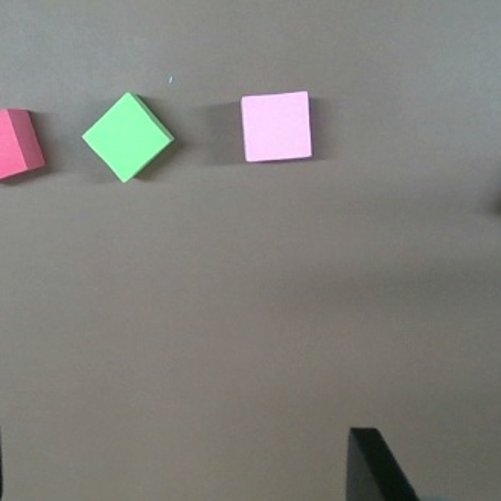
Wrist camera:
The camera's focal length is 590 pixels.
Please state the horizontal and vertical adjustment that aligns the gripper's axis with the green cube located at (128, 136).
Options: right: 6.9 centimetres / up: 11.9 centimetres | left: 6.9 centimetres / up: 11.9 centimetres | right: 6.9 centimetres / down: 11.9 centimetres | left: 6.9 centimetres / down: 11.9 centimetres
left: 6.9 centimetres / up: 11.9 centimetres

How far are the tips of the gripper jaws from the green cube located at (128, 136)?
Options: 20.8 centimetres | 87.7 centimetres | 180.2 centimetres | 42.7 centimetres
42.7 centimetres

